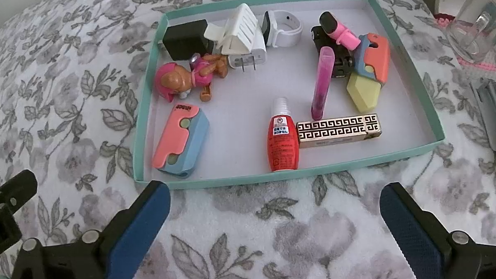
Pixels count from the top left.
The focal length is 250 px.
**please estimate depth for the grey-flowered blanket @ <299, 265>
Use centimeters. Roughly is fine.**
roughly 18 cm

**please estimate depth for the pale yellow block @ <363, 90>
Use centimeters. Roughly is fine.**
roughly 25 cm

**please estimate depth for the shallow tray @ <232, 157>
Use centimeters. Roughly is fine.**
roughly 23 cm

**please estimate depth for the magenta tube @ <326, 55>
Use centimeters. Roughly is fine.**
roughly 18 cm

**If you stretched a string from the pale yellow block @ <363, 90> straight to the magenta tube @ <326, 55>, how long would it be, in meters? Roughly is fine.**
roughly 0.08 m

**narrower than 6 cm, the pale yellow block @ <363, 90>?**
yes

